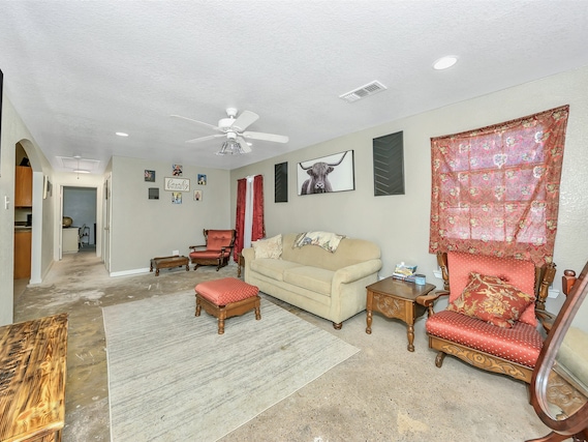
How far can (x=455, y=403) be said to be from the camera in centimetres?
169

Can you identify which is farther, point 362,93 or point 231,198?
point 231,198

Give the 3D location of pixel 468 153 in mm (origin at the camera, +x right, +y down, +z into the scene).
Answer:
(1838, -709, 2596)

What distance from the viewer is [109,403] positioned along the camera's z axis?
1.65 meters

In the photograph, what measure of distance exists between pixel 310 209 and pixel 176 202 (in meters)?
3.32

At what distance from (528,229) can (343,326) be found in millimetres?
2032

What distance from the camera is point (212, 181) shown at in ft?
20.4

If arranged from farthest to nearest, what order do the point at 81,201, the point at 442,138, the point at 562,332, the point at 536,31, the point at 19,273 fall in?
the point at 81,201 > the point at 19,273 > the point at 442,138 > the point at 536,31 > the point at 562,332

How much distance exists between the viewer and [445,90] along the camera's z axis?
7.94ft

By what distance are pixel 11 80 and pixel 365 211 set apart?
396 cm

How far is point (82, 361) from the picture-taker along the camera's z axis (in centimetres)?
210

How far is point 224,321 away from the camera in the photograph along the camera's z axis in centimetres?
284

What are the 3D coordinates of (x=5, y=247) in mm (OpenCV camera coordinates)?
(-2763, 257, 2286)

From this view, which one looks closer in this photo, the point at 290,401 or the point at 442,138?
the point at 290,401

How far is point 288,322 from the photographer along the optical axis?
2884 millimetres

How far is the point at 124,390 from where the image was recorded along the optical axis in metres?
1.76

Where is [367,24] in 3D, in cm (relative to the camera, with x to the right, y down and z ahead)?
(46, -125, 155)

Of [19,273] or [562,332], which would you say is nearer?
[562,332]

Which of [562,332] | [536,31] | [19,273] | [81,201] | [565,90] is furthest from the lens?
[81,201]

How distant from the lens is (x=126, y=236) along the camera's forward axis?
4980 mm

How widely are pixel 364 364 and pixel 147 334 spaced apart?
7.29 ft

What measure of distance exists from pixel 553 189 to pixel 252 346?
304 cm

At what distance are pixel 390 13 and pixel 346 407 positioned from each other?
2504 mm
